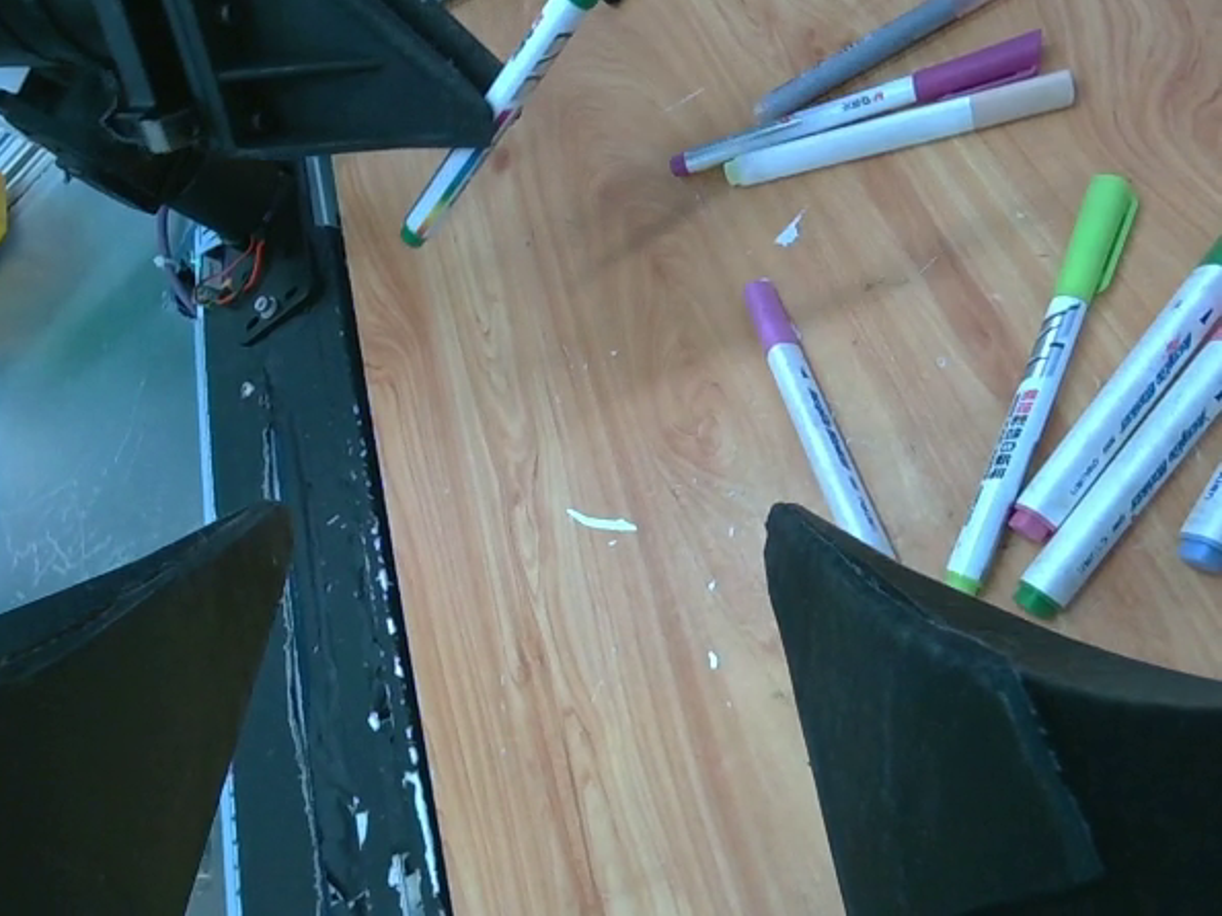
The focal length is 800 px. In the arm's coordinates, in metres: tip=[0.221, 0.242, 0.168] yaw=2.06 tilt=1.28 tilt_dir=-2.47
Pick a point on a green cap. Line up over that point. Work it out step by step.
Green cap: at (1105, 218)
Where the gripper would land: (778, 614)
Error right in the picture ≈ 0.120 m
Error up in the picture ≈ 0.111 m
Picture right, in the arm's axes = (cos(yaw), sin(yaw)) = (cos(2.06), sin(2.06)) = (-0.470, 0.883)
Picture up, in the arm's axes = (-sin(yaw), cos(yaw)) = (-0.883, -0.470)
Move = error right · picture right + error up · picture up = 0.120 · (-0.470, 0.883) + 0.111 · (-0.883, -0.470) = (-0.154, 0.054) m
New position = tip + move = (0.221, 0.242) + (-0.154, 0.054) = (0.067, 0.296) m
Distance to move = √((-0.154)² + 0.054²) = 0.163 m
Lined up before the move (within 0.02 m)? 0.163 ≥ 0.02, so no
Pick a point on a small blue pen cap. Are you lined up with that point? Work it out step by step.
Small blue pen cap: at (1196, 551)
Where the gripper would land: (778, 614)
Error right in the picture ≈ 0.118 m
Error up in the picture ≈ 0.007 m
Picture right, in the arm's axes = (cos(yaw), sin(yaw)) = (cos(2.06), sin(2.06)) = (-0.470, 0.883)
Picture up, in the arm's axes = (-sin(yaw), cos(yaw)) = (-0.883, -0.470)
Move = error right · picture right + error up · picture up = 0.118 · (-0.470, 0.883) + 0.007 · (-0.883, -0.470) = (-0.062, 0.101) m
New position = tip + move = (0.221, 0.242) + (-0.062, 0.101) = (0.159, 0.343) m
Distance to move = √((-0.062)² + 0.101²) = 0.119 m
Lined up (within 0.02 m)? 0.119 ≥ 0.02, so no
